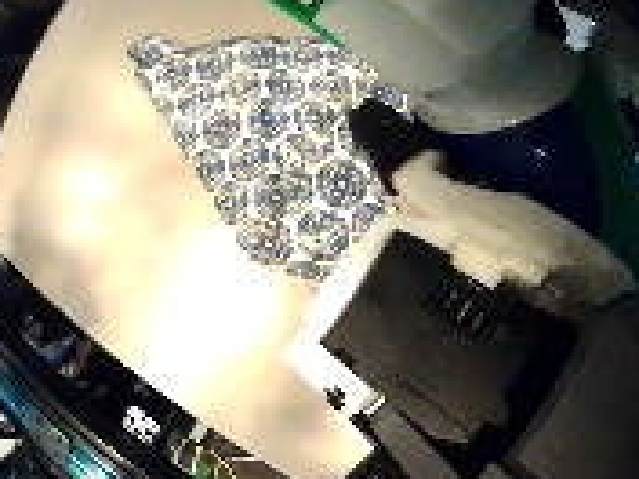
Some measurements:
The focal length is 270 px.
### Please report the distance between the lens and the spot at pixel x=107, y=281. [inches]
around 10.4 in

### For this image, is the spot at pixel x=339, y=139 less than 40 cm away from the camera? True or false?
true

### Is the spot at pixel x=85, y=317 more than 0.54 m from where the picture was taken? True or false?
false

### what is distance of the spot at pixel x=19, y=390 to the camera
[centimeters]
around 20.6 cm

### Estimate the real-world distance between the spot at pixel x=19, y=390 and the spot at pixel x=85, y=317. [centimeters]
around 19.4 cm

